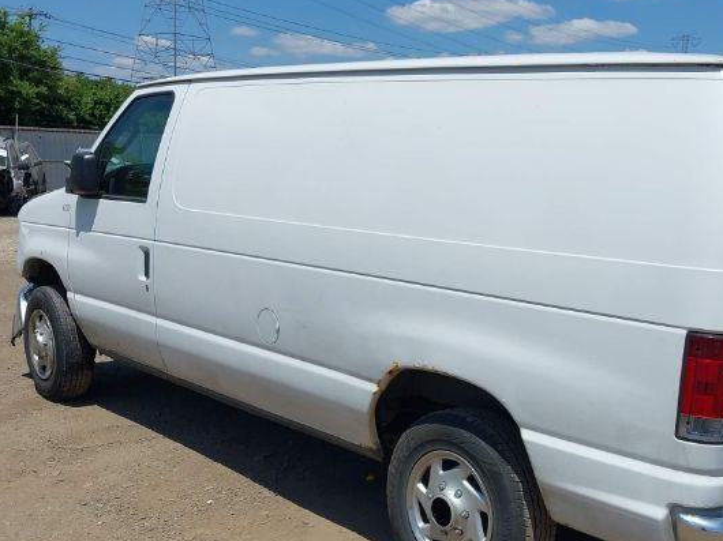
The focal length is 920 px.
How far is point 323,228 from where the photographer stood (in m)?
4.24

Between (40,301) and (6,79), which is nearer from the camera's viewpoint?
(40,301)

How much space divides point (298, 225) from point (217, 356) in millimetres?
1012

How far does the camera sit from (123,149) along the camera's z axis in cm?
588

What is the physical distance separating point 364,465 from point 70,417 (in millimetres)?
2135

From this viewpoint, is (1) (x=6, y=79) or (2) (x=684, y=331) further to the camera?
(1) (x=6, y=79)

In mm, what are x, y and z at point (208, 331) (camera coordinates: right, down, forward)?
(-825, 335, 5037)

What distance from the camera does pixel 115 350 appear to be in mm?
6002

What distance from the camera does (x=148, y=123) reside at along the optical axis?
18.8ft

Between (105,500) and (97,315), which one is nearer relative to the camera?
(105,500)

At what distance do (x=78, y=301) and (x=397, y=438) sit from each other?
9.34 ft

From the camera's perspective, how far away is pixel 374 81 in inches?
165

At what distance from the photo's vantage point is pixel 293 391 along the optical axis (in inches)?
177

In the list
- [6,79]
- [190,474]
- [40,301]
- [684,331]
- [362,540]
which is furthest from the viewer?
[6,79]

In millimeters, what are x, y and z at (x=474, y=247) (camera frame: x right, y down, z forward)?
(442, -91, 3573)

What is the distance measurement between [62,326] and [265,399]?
225 centimetres

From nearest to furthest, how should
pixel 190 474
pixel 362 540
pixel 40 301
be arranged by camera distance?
pixel 362 540, pixel 190 474, pixel 40 301

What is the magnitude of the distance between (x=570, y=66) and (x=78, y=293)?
397cm

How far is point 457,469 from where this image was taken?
3.79 metres

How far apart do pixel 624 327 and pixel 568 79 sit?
985 millimetres

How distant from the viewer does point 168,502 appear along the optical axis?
195 inches

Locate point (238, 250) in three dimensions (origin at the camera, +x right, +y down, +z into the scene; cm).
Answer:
(-62, -10, 474)

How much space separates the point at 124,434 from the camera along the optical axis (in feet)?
19.8
